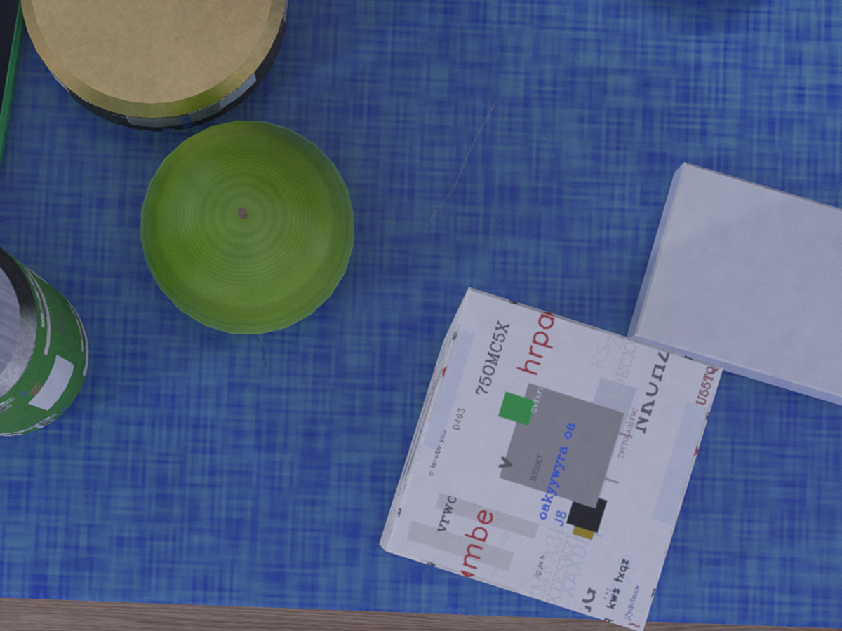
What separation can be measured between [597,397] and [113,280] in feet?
0.775

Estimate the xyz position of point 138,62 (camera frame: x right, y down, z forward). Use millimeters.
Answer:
(-90, -80, 758)

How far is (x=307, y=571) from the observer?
0.781 metres

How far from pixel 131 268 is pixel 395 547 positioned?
0.724ft

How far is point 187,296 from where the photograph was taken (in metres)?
0.740

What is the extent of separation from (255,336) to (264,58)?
0.302 ft

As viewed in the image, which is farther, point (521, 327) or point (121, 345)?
point (121, 345)

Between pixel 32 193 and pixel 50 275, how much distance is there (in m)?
0.028

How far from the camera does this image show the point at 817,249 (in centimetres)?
76.8

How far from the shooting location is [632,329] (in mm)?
775

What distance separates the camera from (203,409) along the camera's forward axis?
2.574 feet

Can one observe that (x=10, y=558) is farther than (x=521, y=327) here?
Yes

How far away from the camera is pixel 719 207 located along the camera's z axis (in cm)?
76.8

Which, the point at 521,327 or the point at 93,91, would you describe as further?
the point at 93,91

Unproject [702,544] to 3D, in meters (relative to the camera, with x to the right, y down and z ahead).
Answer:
(0.092, 0.075, 0.785)

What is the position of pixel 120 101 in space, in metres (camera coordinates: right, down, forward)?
(-0.095, -0.068, 0.758)

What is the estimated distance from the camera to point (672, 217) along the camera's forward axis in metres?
0.767

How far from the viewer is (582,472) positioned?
60.3 cm

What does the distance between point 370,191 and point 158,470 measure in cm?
11.5

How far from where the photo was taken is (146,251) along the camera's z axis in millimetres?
749

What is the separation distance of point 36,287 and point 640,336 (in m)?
0.201
